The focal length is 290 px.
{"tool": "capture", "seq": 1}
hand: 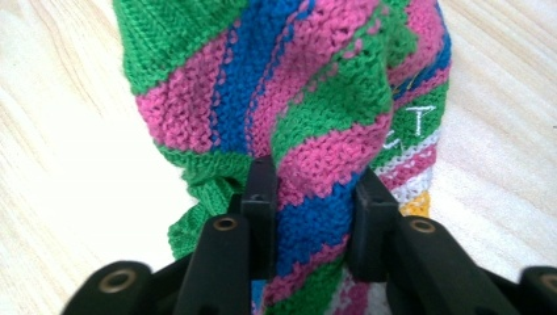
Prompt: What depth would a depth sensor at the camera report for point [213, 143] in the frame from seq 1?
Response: Around 8.7 cm.

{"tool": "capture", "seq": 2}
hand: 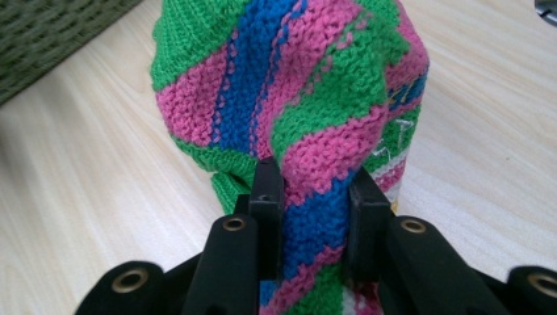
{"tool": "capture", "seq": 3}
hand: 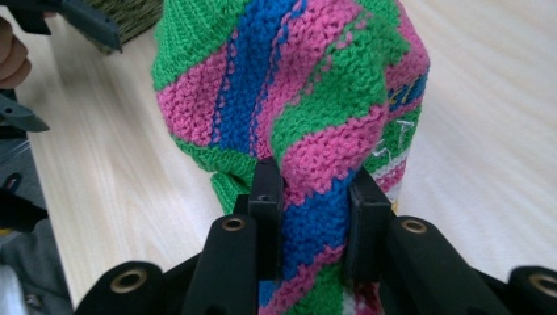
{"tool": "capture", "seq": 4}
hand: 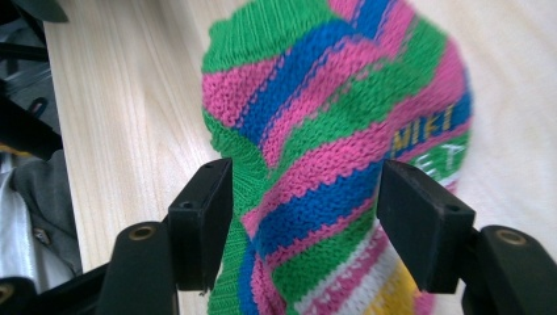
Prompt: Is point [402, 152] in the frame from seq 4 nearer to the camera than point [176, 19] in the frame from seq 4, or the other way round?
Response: Point [402, 152] in the frame from seq 4.

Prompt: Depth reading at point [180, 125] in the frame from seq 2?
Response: Around 10.1 cm.

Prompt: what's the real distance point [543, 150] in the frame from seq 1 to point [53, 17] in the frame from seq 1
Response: Around 23.0 cm.

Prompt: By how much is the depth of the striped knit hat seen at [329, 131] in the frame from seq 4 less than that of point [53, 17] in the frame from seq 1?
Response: 4.7 cm.

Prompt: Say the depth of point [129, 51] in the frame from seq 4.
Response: Around 21.1 cm.

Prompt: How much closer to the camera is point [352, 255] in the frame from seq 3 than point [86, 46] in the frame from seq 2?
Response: 22.4 cm.

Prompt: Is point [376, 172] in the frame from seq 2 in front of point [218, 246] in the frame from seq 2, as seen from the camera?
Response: No.

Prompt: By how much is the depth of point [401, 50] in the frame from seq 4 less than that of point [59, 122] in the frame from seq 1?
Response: 2.0 cm.

